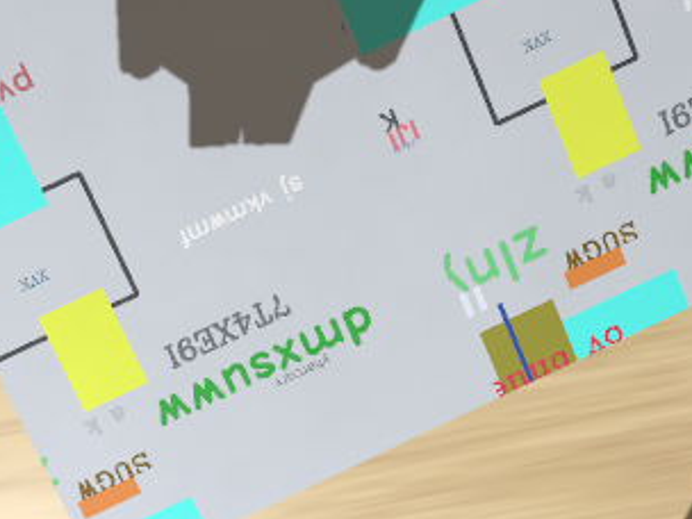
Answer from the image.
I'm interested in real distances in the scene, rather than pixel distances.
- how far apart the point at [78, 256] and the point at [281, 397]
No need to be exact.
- 58 millimetres
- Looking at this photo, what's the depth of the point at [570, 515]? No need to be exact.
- 253 millimetres
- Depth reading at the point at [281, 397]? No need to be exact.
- 236 millimetres
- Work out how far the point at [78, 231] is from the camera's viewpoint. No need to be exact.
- 224 millimetres
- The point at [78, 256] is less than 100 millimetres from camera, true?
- Nope
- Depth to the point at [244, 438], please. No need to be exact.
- 235 millimetres
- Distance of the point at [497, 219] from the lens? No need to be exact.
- 245 millimetres
